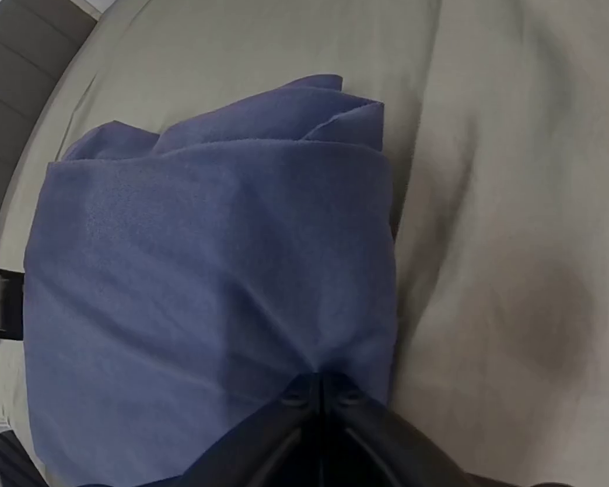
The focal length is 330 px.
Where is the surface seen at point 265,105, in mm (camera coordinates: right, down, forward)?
(-17, -58, 132)

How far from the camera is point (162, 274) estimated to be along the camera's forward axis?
12.6 centimetres

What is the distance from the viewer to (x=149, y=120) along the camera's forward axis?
0.741ft

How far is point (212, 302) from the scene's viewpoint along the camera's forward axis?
114mm

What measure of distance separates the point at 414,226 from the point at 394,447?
6.9cm

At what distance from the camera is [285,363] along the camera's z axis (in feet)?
0.356

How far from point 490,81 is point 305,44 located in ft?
0.342

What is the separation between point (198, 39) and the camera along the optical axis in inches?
9.37

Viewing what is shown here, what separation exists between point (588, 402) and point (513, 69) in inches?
4.77

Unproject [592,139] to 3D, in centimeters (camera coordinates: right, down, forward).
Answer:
(9.9, -3.6, 8.1)

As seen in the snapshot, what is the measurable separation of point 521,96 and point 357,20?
0.099 metres

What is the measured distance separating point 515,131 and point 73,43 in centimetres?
126.9

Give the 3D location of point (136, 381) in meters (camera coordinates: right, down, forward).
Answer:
(-0.077, 0.063, 0.131)

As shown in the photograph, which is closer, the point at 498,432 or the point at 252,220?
the point at 498,432

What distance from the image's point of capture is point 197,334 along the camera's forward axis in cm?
11.7

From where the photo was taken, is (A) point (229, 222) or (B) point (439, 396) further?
(A) point (229, 222)

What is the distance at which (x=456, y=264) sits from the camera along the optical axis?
0.314 feet

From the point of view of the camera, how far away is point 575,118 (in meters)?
0.086

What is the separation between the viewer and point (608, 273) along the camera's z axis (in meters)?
0.070

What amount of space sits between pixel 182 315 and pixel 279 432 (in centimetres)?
6.5

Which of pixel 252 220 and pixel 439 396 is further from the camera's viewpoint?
pixel 252 220
